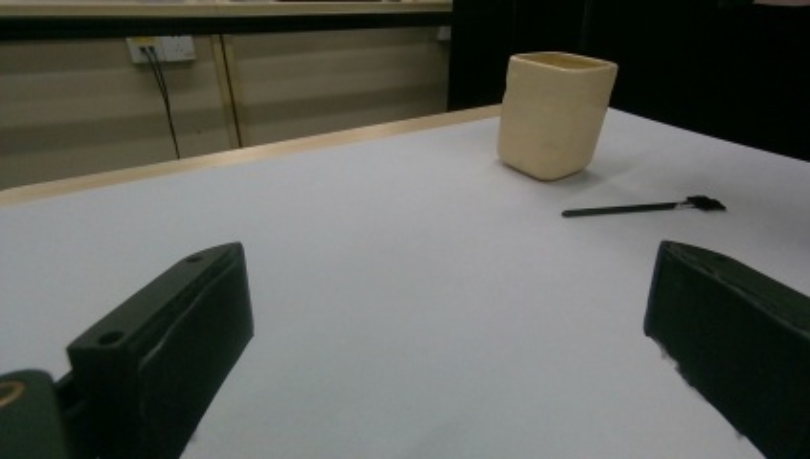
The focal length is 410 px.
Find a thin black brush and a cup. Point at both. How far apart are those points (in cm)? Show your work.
Thin black brush: pixel (642, 207), depth ≈ 37.4 cm
Cup: pixel (556, 115), depth ≈ 37.9 cm
Gap in the image plane ≈ 11.4 cm
Depth gap = 37.9 - 37.4 = 0.5 cm
Distance = √(gap in the image plane² + depth gap²) = √(11.4² + 0.5²) = 11.4 cm
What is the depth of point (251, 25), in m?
1.002
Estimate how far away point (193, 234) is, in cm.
31.5
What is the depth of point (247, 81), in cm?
141.9
